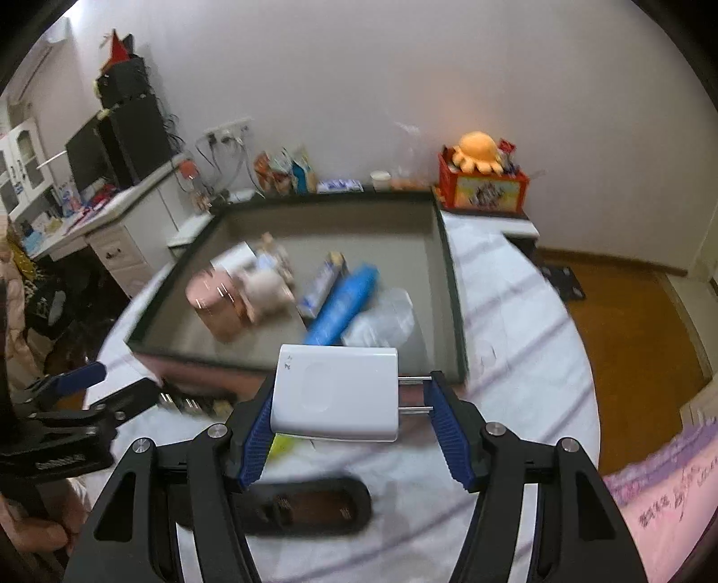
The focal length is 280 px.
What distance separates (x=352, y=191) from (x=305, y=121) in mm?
898

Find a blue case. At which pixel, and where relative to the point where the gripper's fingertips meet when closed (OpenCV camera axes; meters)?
[343, 304], offset (-0.011, -0.039, 0.112)

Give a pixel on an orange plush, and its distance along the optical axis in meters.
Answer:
(477, 150), 0.795 meters

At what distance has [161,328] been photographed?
0.237m

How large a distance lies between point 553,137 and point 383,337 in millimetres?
1315

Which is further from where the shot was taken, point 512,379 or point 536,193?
point 536,193

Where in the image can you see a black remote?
(309, 502)

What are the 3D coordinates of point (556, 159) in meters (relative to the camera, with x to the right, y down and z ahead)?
(0.932, -0.681, 0.881)

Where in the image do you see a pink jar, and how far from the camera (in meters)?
(219, 304), 0.219 meters

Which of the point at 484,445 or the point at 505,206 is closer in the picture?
the point at 484,445

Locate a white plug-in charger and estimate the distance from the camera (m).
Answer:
(337, 392), 0.102 m

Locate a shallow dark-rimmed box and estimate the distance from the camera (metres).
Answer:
(453, 287), 0.194 metres

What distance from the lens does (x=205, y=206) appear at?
1.056m

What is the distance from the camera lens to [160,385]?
0.221m

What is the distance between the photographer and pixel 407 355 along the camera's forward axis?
0.579ft

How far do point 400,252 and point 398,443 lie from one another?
207 millimetres

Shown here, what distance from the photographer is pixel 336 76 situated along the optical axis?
781mm

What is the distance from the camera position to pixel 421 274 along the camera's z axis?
280mm

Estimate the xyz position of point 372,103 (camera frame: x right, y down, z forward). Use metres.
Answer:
(0.070, -0.788, 0.857)

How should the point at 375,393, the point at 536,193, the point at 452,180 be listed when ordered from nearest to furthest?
the point at 375,393
the point at 452,180
the point at 536,193

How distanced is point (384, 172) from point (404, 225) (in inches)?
33.02

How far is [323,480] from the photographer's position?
151 millimetres

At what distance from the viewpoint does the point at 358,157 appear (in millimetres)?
1039
